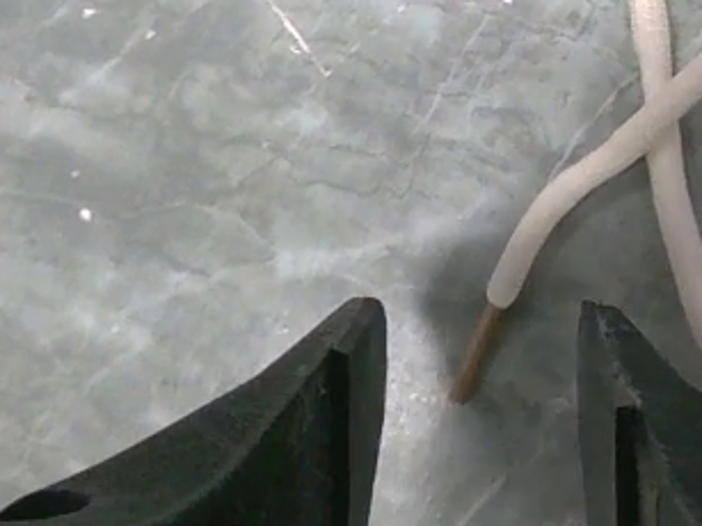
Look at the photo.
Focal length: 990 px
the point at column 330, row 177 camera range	0.171 meters
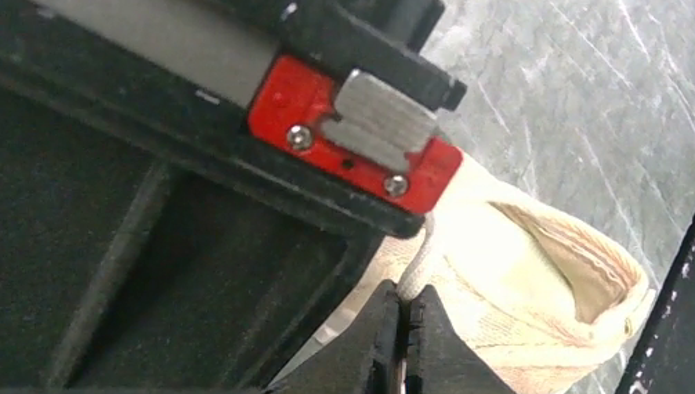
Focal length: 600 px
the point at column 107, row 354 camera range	0.093 meters
